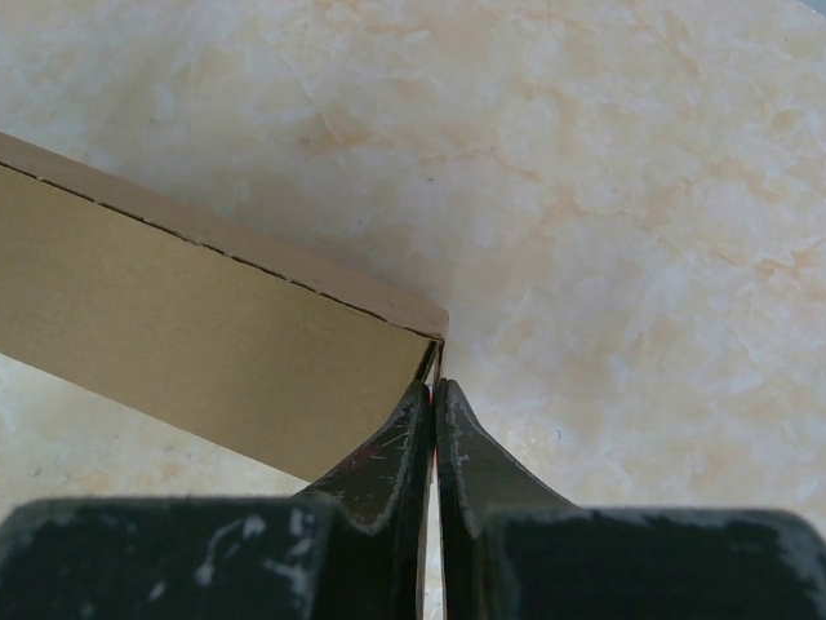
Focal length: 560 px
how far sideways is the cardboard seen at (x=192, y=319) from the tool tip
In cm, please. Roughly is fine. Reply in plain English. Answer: Something like 8 cm to the left.
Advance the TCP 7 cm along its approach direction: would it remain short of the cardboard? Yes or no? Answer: No
